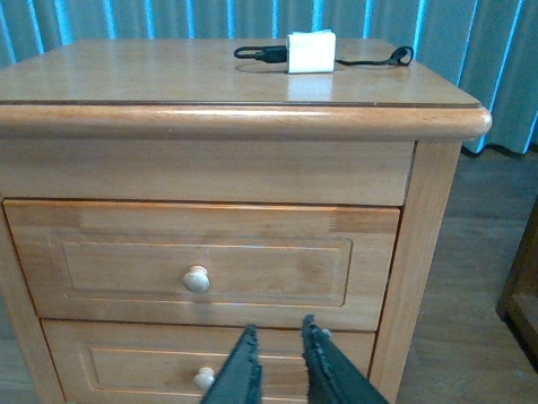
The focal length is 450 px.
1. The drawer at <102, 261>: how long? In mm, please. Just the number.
365
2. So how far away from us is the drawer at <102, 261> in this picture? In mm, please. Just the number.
449
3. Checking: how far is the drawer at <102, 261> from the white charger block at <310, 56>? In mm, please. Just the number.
295
